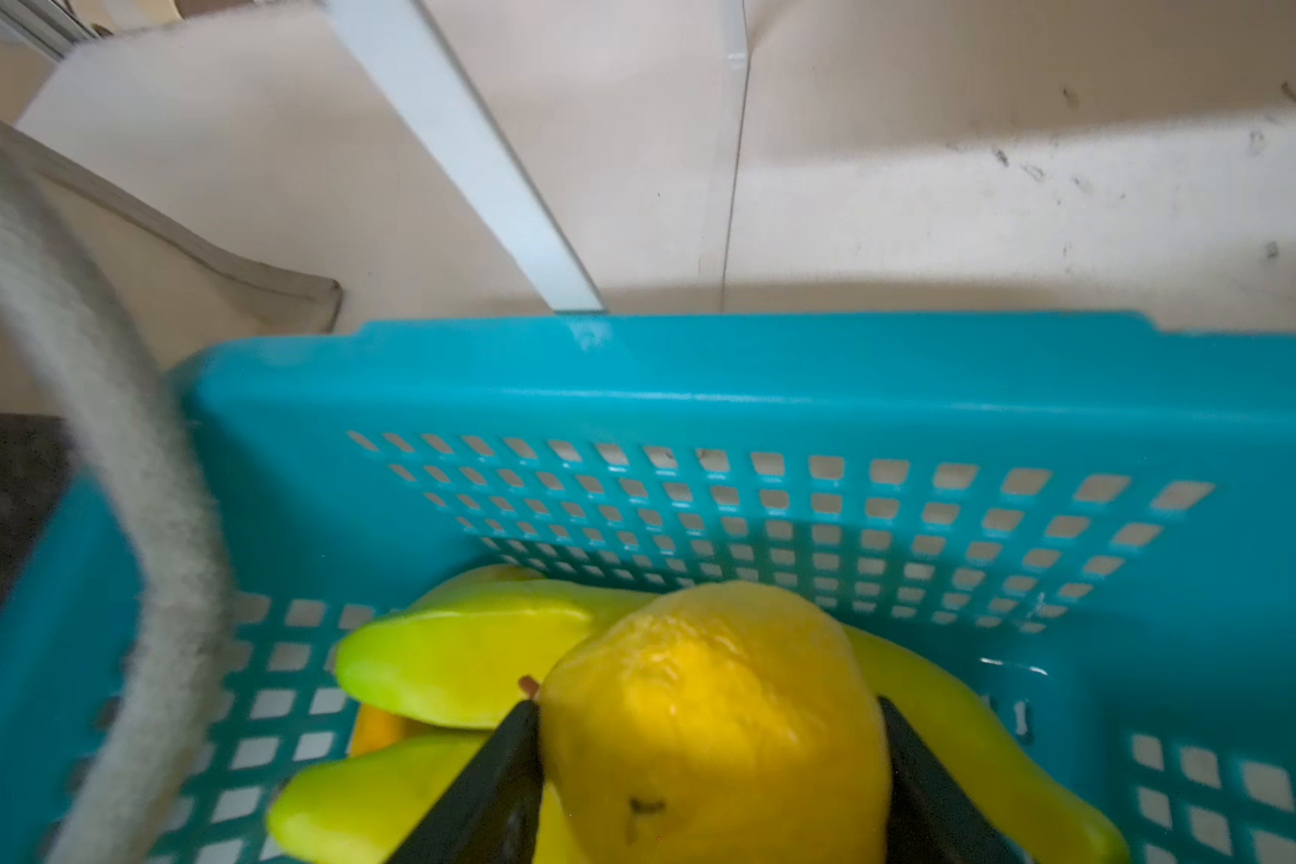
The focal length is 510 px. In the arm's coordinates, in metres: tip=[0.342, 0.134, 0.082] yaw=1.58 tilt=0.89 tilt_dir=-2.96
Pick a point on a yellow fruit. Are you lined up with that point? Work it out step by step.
Yellow fruit: pixel (713, 780)
Where the gripper would land if lowered straight down: (698, 727)
Error right in the picture ≈ 0.008 m
Error up in the picture ≈ -0.004 m
Picture right, in the arm's axes = (cos(yaw), sin(yaw)) = (cos(1.58), sin(1.58)) = (-0.009, 1.000)
Picture up, in the arm's axes = (-sin(yaw), cos(yaw)) = (-1.000, -0.009)
Move = error right · picture right + error up · picture up = 0.008 · (-0.009, 1.000) + (-0.004) · (-1.000, -0.009) = (0.004, 0.008) m
New position = tip + move = (0.342, 0.134) + (0.004, 0.008) = (0.346, 0.142) m
Length of the move = √(0.004² + 0.008²) = 0.009 m
Lined up (within 0.02 m)? 0.009 < 0.02, so yes
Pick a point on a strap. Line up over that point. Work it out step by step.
Strap: pixel (121, 437)
Where the gripper would land if lowered straight down: (698, 727)
Error right in the picture ≈ -0.107 m
Error up in the picture ≈ 0.050 m
Picture right, in the arm's axes = (cos(yaw), sin(yaw)) = (cos(1.58), sin(1.58)) = (-0.009, 1.000)
Picture up, in the arm's axes = (-sin(yaw), cos(yaw)) = (-1.000, -0.009)
Move = error right · picture right + error up · picture up = -0.107 · (-0.009, 1.000) + 0.050 · (-1.000, -0.009) = (-0.049, -0.107) m
New position = tip + move = (0.342, 0.134) + (-0.049, -0.107) = (0.293, 0.027) m
Length of the move = √((-0.049)² + (-0.107)²) = 0.118 m
Lined up before moving (within 0.02 m)? 0.118 ≥ 0.02, so no
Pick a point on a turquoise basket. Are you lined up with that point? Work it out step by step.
Turquoise basket: pixel (745, 367)
Where the gripper would land if lowered straight down: (698, 727)
Error right in the picture ≈ 0.015 m
Error up in the picture ≈ 0.052 m
Picture right, in the arm's axes = (cos(yaw), sin(yaw)) = (cos(1.58), sin(1.58)) = (-0.009, 1.000)
Picture up, in the arm's axes = (-sin(yaw), cos(yaw)) = (-1.000, -0.009)
Move = error right · picture right + error up · picture up = 0.015 · (-0.009, 1.000) + 0.052 · (-1.000, -0.009) = (-0.052, 0.015) m
New position = tip + move = (0.342, 0.134) + (-0.052, 0.015) = (0.290, 0.149) m
Length of the move = √((-0.052)² + 0.015²) = 0.054 m
Lined up (within 0.02 m)? 0.054 ≥ 0.02, so no
